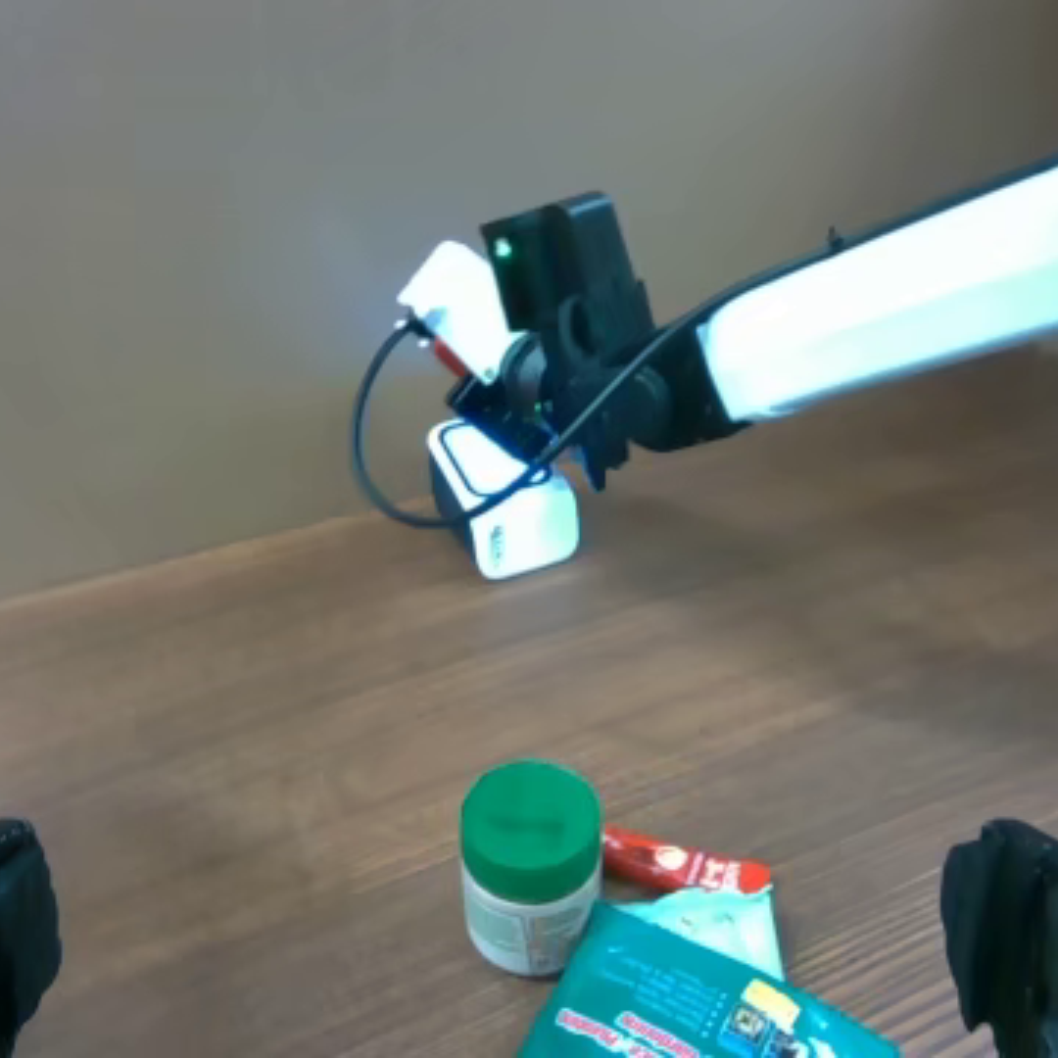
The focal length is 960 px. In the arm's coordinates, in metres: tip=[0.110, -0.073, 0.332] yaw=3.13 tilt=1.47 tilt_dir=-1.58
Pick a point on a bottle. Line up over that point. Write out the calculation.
Bottle: pixel (527, 812)
Going straight down, the gripper lands: below the picture
Offset right in the picture ≈ -0.002 m
Offset up in the picture ≈ 0.239 m
Picture right, in the arm's axes = (cos(yaw), sin(yaw)) = (cos(3.13), sin(3.13)) = (-1.000, 0.012)
Picture up, in the arm's axes = (-sin(yaw), cos(yaw)) = (-0.012, -1.000)
Move = offset right × picture right + offset up × picture up = -0.002 × (-1.000, 0.012) + 0.239 × (-0.012, -1.000) = (-0.001, -0.239) m
Target = tip + move = (0.110, -0.073) + (-0.001, -0.239) = (0.109, -0.312) m
Length of the move = √((-0.001)² + (-0.239)²) = 0.239 m
Already lined up (within 0.02 m)? 0.239 ≥ 0.02, so no
